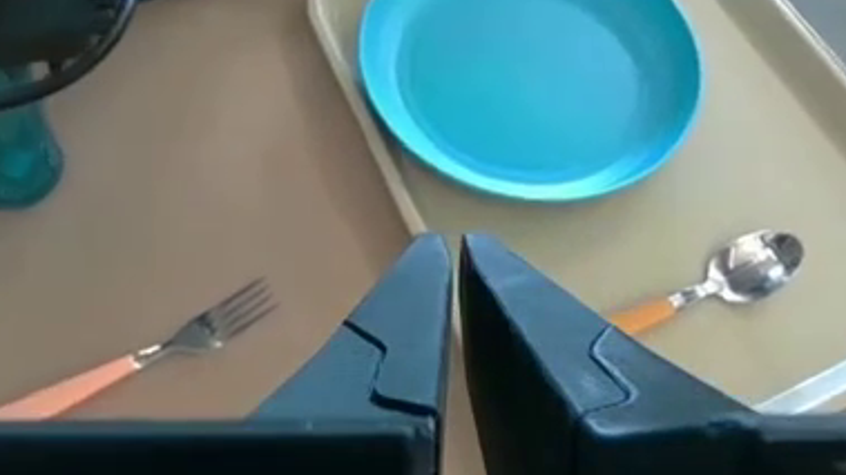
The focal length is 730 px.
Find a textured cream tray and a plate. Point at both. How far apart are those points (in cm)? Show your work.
Textured cream tray: at (795, 163), depth ≈ 53.7 cm
Plate: at (527, 50), depth ≈ 56.9 cm
Difference across the image ≈ 21.3 cm
Depth difference = 56.9 − 53.7 = 3.2 cm
Total distance = √(difference across the image² + depth difference²) = √(21.3² + 3.2²) = 21.5 cm
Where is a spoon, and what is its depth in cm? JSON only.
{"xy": [751, 268], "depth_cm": 48.7}
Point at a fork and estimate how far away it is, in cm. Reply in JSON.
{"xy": [239, 311], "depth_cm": 47.4}
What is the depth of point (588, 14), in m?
0.586
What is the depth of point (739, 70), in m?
0.578
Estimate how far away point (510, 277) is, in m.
0.089
